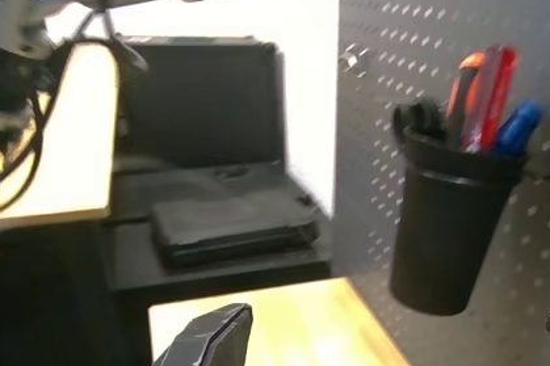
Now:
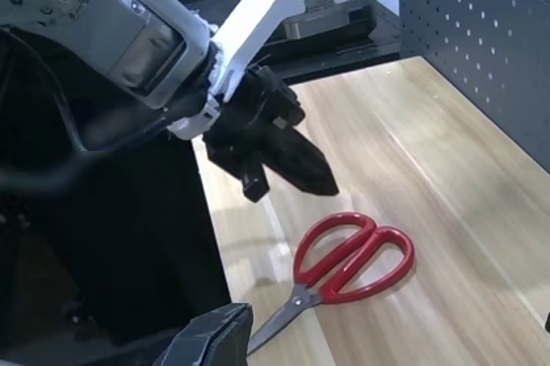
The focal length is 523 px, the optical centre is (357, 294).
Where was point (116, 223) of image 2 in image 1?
out of view
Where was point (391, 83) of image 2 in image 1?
[319, 300]
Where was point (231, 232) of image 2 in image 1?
out of view
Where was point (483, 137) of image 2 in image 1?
[383, 352]
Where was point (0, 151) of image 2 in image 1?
out of view
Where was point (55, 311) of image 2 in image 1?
out of view
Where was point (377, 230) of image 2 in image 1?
out of view
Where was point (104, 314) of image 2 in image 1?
out of view
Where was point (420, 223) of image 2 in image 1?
out of view
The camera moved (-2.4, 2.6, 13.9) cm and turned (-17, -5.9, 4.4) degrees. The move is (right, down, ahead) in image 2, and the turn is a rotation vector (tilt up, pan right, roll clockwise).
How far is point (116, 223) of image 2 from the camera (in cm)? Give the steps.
Match in image 1: out of view, so can't triangulate
Estimated depth ≈ 89.0 cm
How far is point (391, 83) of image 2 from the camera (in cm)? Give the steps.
Match in image 1: (319, 300)
Lens distortion: small
Without the rotation = (319, 300) rotated by (17, 5.9, -4.4) degrees = (367, 142)
Disparity in y = 142 - 83 = 59 px
Pixels from centre = 142 - 294 = -152 px
Depth = (focal length · move down - pixels from centre · move ahead) / disparity = (523 · 2.6 - (-152) · 13.9) / 59 = (1359.8 - (-2112.8)) / 59 = 3472.6 / 59 = 58.9 cm
